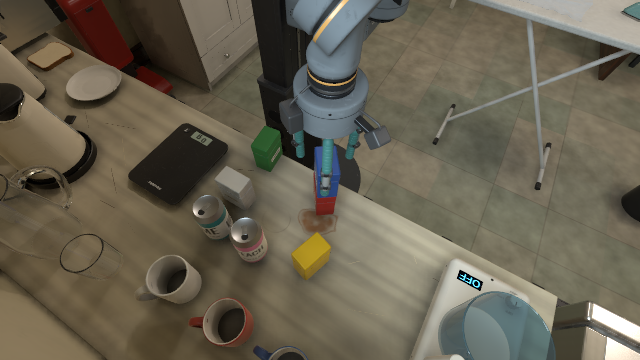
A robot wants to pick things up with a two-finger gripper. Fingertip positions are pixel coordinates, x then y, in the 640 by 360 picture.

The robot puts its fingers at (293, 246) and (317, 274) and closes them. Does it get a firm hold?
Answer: Yes

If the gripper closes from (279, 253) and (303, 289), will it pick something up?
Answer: No

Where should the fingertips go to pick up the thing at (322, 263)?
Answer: [[301, 239], [319, 273]]

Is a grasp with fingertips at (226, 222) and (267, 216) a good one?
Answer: No

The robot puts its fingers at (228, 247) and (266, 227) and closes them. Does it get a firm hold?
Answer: Yes

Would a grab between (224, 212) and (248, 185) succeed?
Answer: No

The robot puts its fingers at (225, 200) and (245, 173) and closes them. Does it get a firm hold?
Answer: Yes

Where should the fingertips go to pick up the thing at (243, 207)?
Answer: [[215, 190], [254, 182]]

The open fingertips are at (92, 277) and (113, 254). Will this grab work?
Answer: No

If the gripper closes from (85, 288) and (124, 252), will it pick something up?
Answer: No

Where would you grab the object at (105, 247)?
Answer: [[83, 281], [115, 243]]

